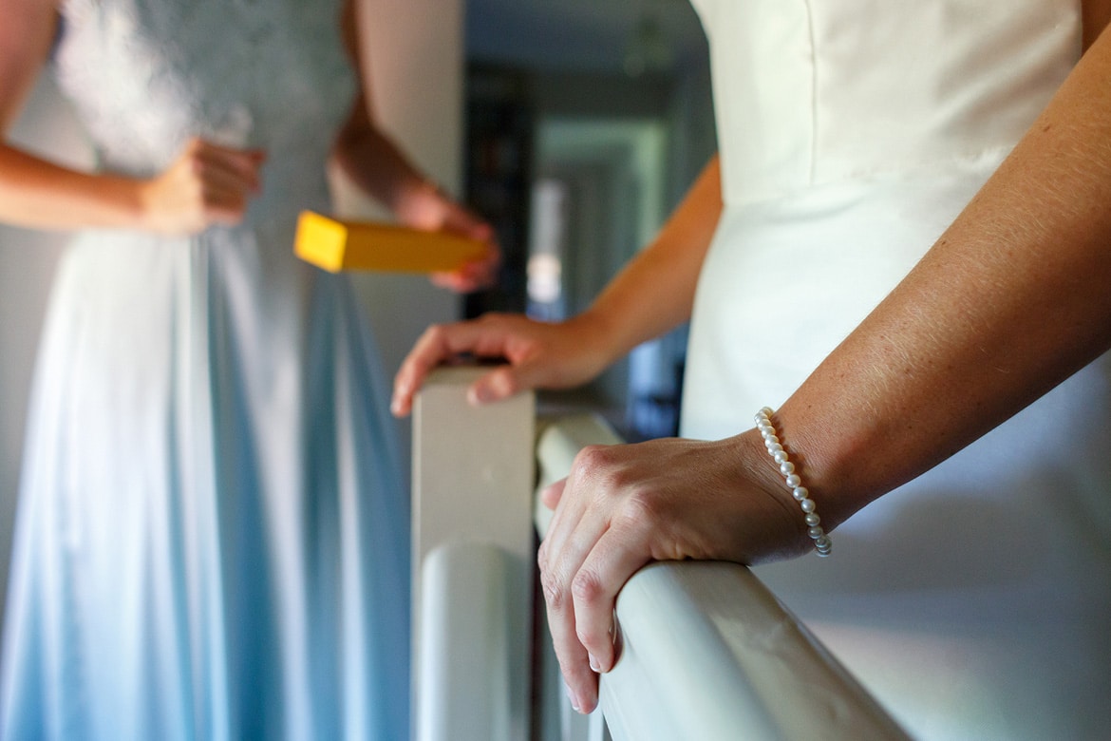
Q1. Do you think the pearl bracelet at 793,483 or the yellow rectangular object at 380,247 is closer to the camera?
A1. pearl bracelet

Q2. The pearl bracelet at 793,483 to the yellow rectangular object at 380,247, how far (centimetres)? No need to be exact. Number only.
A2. 63

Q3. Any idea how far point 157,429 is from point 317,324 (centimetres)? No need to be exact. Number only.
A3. 25

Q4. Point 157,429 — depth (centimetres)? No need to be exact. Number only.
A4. 129

